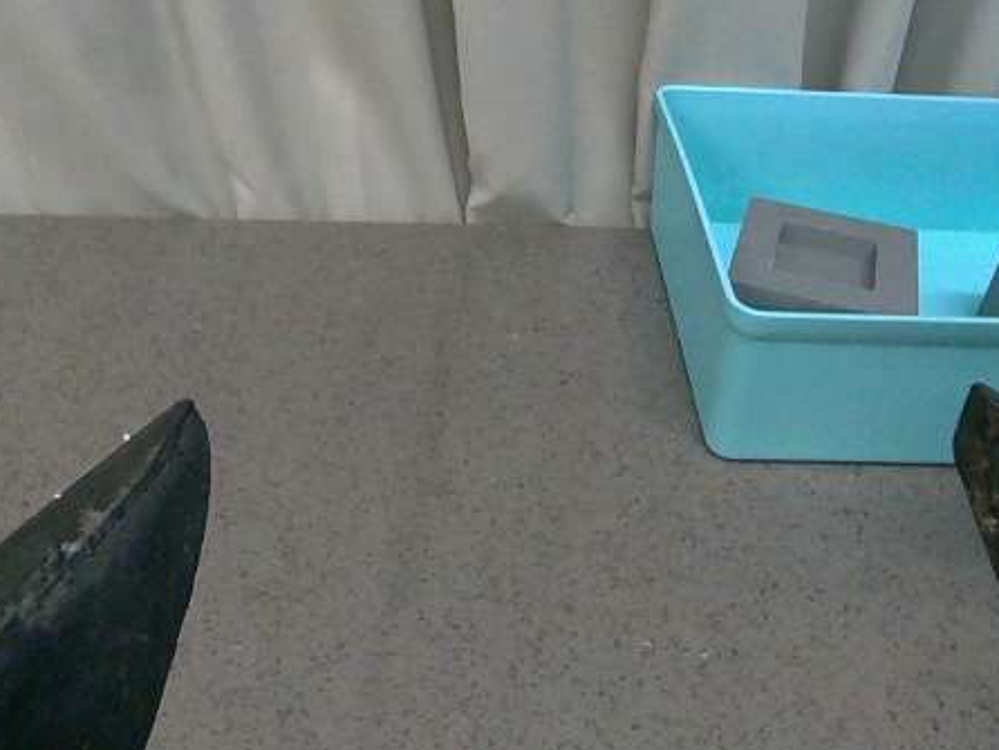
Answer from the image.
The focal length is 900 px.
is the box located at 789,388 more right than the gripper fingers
Yes
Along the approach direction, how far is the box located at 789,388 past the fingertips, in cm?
25.1 centimeters
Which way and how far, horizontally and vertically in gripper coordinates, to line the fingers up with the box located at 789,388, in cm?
13.1 centimeters right and 19.4 centimeters down
